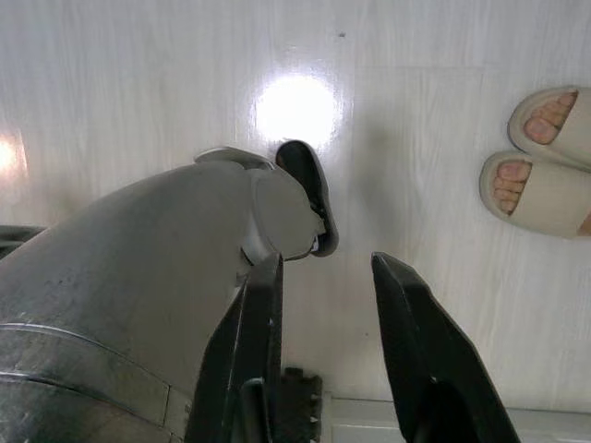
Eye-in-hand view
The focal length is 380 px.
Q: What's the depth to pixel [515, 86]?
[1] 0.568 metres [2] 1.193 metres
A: 1
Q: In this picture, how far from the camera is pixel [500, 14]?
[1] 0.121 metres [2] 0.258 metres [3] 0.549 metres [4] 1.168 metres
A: 3
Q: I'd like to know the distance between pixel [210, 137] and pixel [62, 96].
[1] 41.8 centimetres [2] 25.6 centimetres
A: 2
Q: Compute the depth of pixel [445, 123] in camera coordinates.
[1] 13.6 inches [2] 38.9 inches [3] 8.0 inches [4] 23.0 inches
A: 4
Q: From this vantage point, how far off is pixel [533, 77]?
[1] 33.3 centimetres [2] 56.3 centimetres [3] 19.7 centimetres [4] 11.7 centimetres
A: 2
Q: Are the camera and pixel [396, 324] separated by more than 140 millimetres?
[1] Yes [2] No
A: 2
